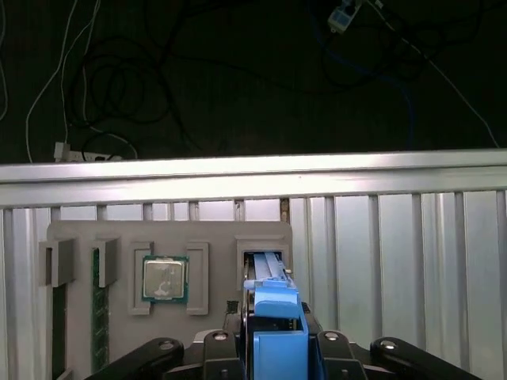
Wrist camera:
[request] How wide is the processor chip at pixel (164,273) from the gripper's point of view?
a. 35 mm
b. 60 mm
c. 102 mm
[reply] a. 35 mm
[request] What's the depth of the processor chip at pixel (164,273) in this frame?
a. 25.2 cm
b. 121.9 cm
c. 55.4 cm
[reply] a. 25.2 cm
